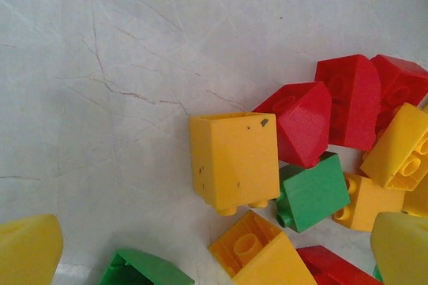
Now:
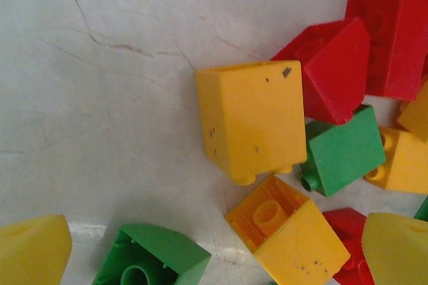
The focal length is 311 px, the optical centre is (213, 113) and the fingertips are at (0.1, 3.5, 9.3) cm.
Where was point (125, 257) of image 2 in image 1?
[119, 279]
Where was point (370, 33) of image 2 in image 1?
[332, 94]
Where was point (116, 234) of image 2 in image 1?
[112, 257]
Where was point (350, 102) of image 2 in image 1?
[316, 149]
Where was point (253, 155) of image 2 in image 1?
[235, 189]
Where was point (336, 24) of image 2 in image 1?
[306, 85]
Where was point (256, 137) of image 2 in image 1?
[238, 175]
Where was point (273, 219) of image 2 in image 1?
[251, 249]
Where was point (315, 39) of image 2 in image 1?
[289, 96]
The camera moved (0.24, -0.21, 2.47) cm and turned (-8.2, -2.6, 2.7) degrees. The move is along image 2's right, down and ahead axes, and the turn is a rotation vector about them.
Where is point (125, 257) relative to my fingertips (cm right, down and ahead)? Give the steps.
In image 1: (119, 279)
Lens distortion: small
Corrected for the turn = (119, 279) rotated by (8.2, 2.6, -2.7) degrees = (146, 228)
Parallax in y = 228 - 257 = -29 px
Pixels from centre = 228 - 113 = 115 px
Depth = (focal length × move down - pixels from centre × move ahead) / parallax = (311 × (-0.21) - 115 × 2.47) / (-29) = (-65.31 - 284.05) / (-29) = -349.36 / (-29) = 12.0 cm
Right of the camera = (x - centre x) × depth / focal length = (125 - 213) × 12.0 / 311 = -3.4 cm
Down from the camera = (y - centre y) × depth / focal length = (257 - 113) × 12.0 / 311 = 5.6 cm
From the fingertips = (right, down, depth) - fingertips = (-3.4, 5.6, 12.0) - (0.1, 3.5, 9.3) = (-3.5, 2.1, 2.7) cm
Is that point where the fingertips would close? no
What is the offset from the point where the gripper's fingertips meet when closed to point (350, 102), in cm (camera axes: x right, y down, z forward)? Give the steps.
In image 1: (316, 149)
Lens distortion: small
Corrected for the turn = (316, 149) rotated by (8.2, 2.6, -2.7) degrees = (332, 99)
Parallax in x = 332 - 350 = -18 px
Pixels from centre = 332 - 213 = 119 px
Depth = (focal length × move right - pixels from centre × move ahead) / parallax = (311 × 0.24 - 119 × 2.47) / (-18) = (74.64 - 293.93) / (-18) = -219.29 / (-18) = 12.2 cm
Right of the camera = (x - centre x) × depth / focal length = (350 - 213) × 12.2 / 311 = 5.4 cm
Down from the camera = (y - centre y) × depth / focal length = (102 - 113) × 12.2 / 311 = -0.4 cm
From the fingertips = (right, down, depth) - fingertips = (5.4, -0.4, 12.2) - (0.1, 3.5, 9.3) = (5.3, -3.9, 2.9) cm
Is that point where the fingertips would close? no
